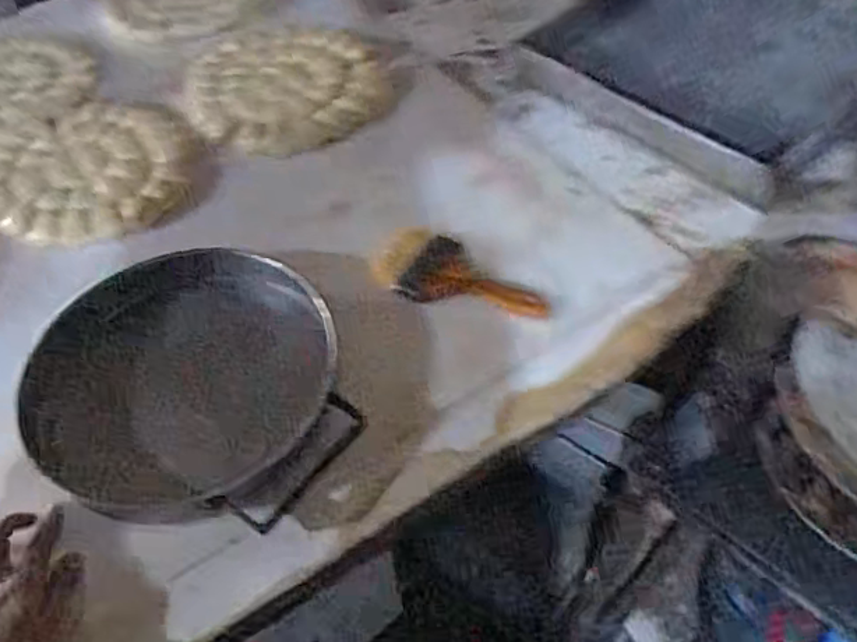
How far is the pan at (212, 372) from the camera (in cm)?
81.1
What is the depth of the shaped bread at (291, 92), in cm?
115.2
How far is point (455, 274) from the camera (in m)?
0.871
